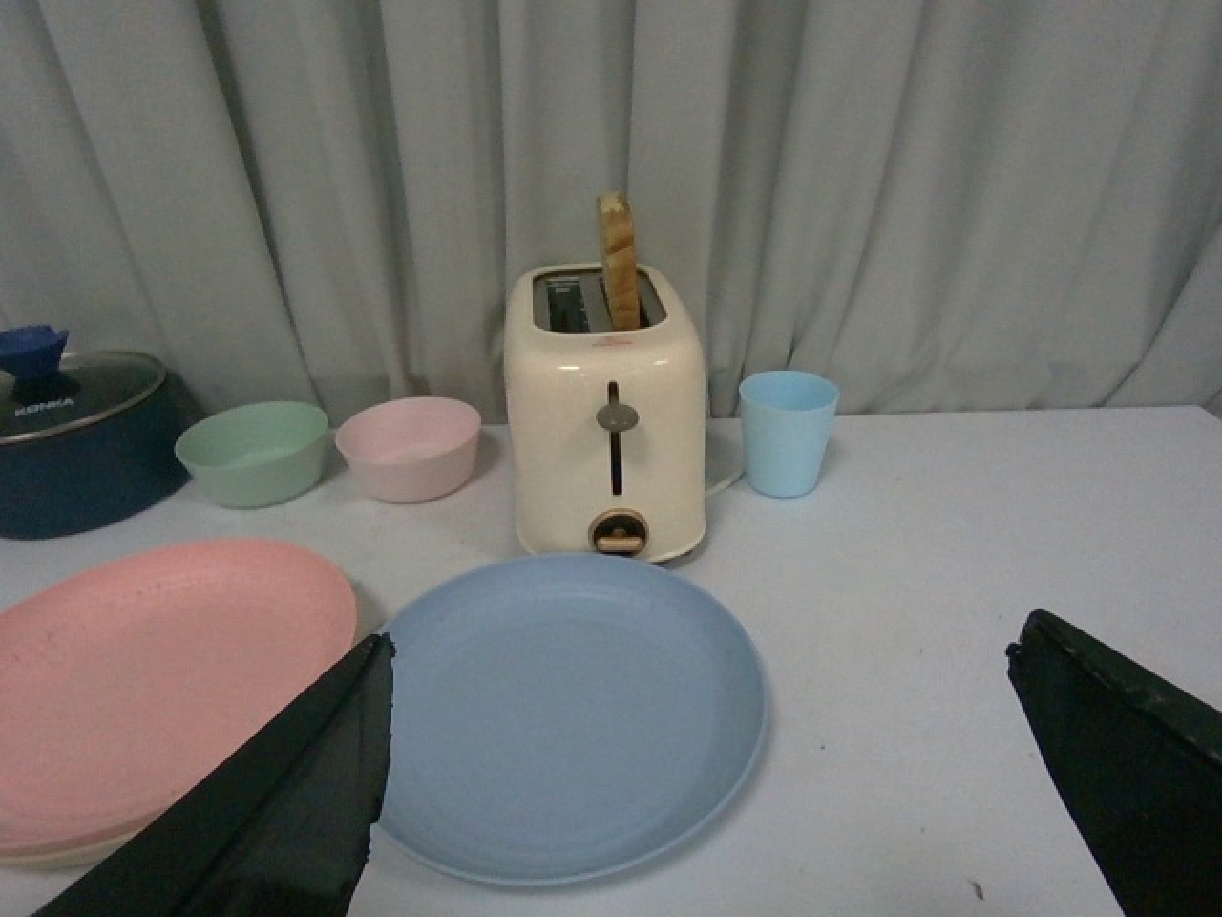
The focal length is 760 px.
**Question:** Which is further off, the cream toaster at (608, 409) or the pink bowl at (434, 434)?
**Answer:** the pink bowl

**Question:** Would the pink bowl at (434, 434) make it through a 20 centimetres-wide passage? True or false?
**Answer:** true

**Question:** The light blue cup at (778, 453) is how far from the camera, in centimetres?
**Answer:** approx. 59.0 centimetres

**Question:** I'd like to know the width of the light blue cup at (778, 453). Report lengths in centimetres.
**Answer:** approx. 6.5 centimetres

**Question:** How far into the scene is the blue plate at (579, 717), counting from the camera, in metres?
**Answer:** approx. 0.420 metres

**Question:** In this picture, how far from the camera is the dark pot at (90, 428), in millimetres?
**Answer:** approx. 561 millimetres

